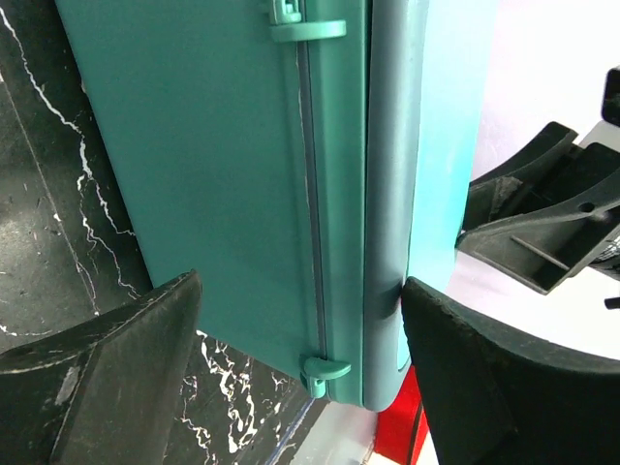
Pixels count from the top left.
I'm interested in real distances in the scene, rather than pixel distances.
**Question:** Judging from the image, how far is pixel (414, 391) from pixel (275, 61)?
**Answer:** It's about 87.8cm.

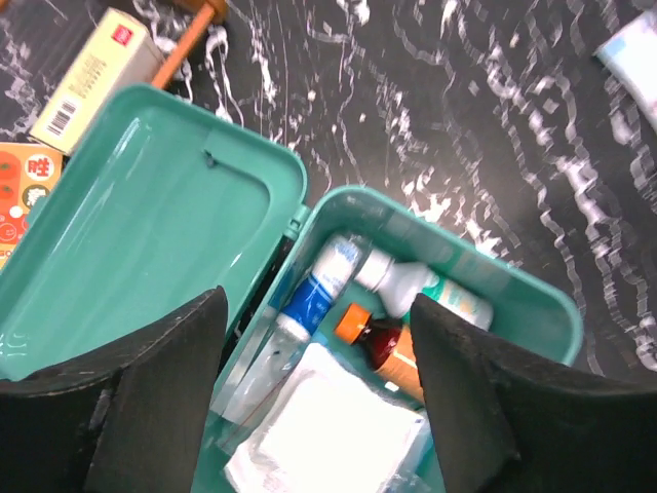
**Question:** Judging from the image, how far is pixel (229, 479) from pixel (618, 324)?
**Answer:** It's about 32.8cm.

